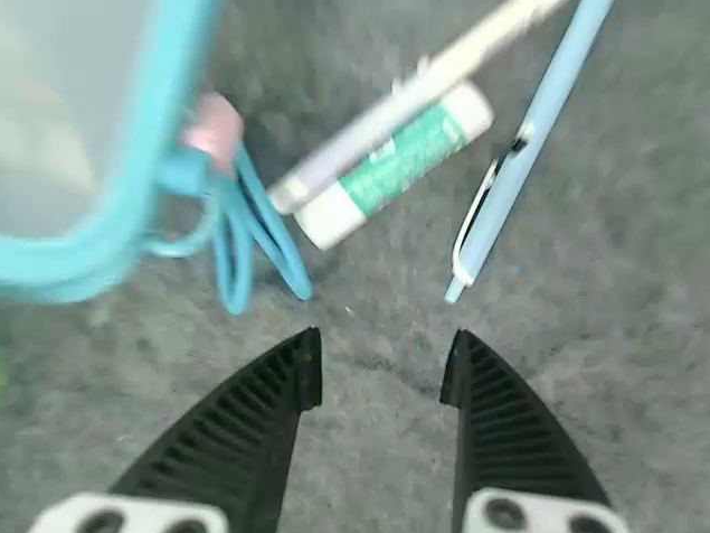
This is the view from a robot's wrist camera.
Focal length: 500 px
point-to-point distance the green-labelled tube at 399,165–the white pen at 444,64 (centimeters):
4
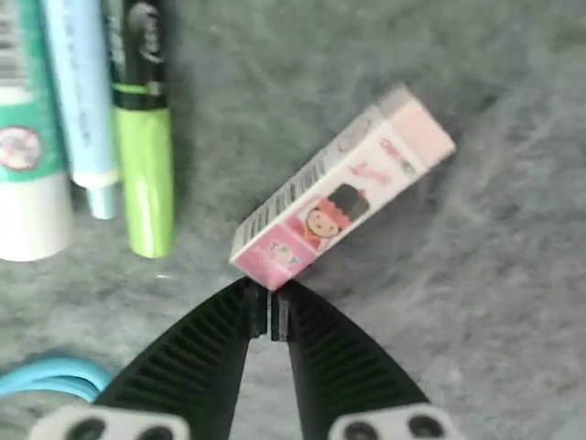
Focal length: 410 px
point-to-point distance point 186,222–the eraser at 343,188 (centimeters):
5
